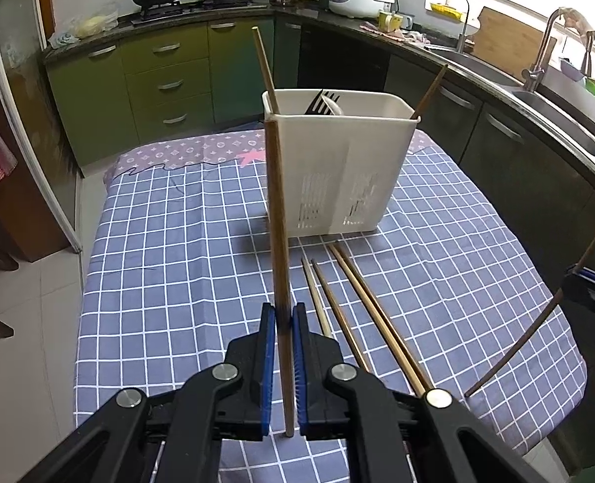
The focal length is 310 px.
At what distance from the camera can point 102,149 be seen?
1.46 meters

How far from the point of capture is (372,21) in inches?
48.81

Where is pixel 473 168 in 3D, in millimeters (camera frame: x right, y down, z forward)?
(564, -231, 839)

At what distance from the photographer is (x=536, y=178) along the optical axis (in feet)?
2.12

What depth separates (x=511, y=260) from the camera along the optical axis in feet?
1.20

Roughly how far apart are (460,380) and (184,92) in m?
1.78

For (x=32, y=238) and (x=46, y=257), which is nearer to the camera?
(x=32, y=238)

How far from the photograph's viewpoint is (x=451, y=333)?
290 mm

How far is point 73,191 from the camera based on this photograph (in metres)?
1.30

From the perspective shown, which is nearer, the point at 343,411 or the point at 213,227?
the point at 343,411

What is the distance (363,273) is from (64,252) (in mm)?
1442

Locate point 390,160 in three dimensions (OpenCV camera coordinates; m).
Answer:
(0.094, -0.081, 0.289)

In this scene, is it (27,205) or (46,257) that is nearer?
(27,205)

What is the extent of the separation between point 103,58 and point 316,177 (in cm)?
153.0

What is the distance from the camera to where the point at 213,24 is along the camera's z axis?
128.1cm

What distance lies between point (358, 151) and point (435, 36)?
1427mm

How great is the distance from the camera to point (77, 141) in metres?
1.33

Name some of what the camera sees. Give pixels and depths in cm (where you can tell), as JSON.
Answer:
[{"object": "blue checked cloth", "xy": [185, 261], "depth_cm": 32.8}, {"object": "white plastic caddy", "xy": [334, 162], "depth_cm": 28.0}, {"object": "pale wooden chopstick", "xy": [277, 221]}]
